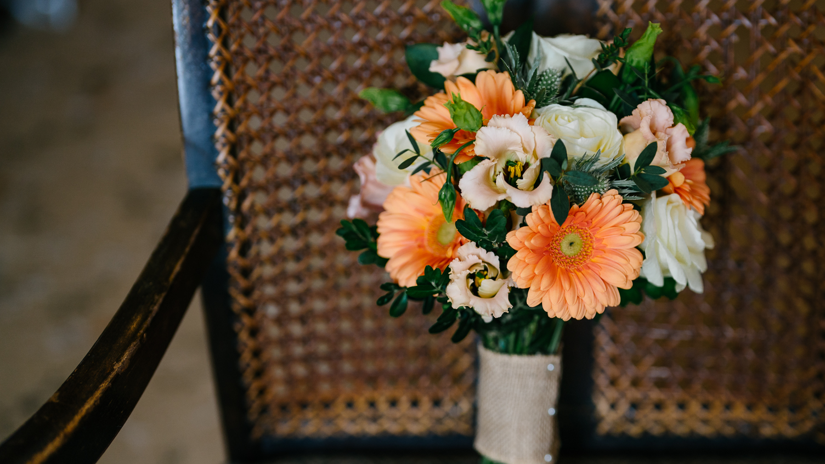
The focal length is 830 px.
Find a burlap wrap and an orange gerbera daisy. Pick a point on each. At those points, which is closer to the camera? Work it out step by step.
Burlap wrap: pixel (518, 408), depth ≈ 60.2 cm
Orange gerbera daisy: pixel (577, 256), depth ≈ 49.5 cm
Depths: 49.5 < 60.2
Closer to the camera: orange gerbera daisy
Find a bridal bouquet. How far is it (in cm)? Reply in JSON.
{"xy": [532, 219], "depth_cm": 47.8}
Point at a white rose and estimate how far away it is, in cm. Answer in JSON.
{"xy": [673, 243], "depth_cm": 51.5}
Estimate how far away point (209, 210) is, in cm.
61.5
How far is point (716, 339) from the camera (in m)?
0.69
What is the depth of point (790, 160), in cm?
64.1
